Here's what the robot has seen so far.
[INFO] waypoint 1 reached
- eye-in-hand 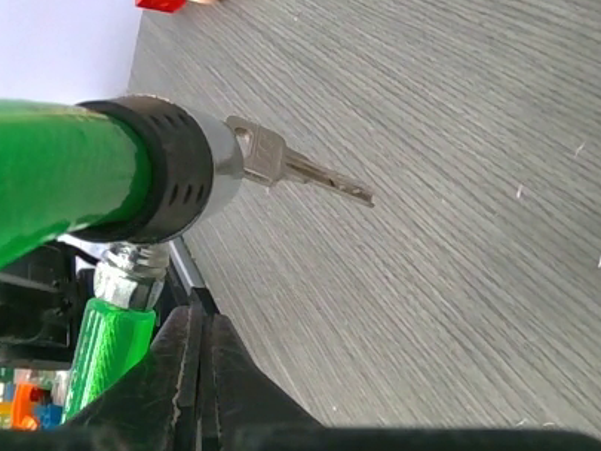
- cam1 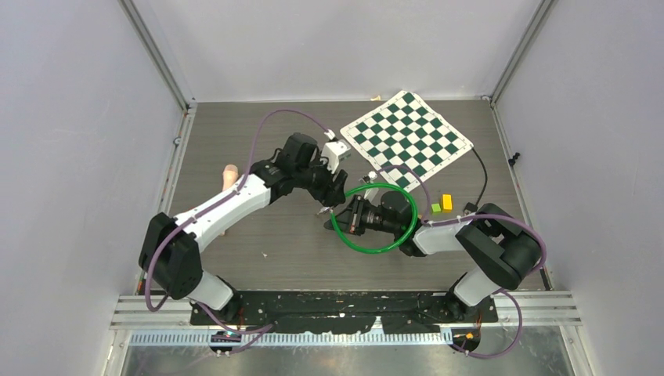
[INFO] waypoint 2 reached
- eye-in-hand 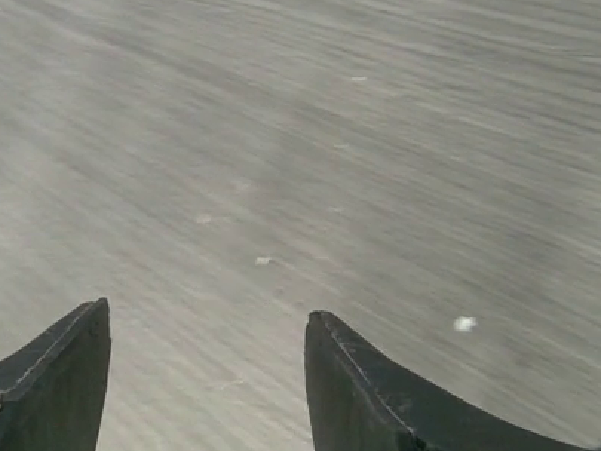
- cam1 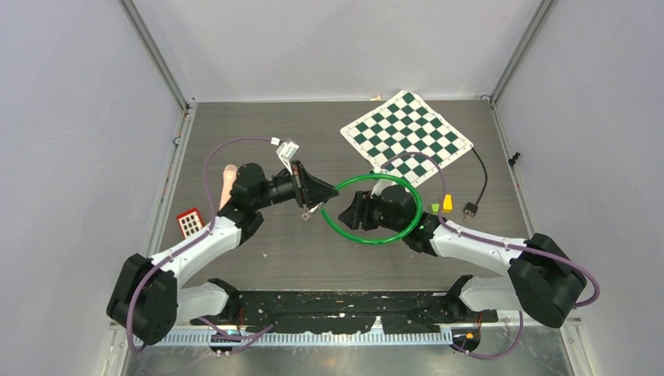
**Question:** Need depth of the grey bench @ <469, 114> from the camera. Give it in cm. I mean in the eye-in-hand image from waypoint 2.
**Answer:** 22.4 centimeters

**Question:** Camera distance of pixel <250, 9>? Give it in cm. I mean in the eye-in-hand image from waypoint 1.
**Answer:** 38.5 centimeters

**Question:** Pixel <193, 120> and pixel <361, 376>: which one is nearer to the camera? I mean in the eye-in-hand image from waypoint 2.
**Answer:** Pixel <361, 376>

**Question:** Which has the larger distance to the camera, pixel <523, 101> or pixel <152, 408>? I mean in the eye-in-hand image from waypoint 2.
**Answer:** Pixel <152, 408>

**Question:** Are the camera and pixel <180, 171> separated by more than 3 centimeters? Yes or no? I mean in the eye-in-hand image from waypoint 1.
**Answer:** Yes

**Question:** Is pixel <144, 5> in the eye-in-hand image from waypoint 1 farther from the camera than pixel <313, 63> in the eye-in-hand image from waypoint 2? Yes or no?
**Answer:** Yes

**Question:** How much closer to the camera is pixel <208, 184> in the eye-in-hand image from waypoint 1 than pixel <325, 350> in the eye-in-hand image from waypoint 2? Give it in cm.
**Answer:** 2.7 centimeters

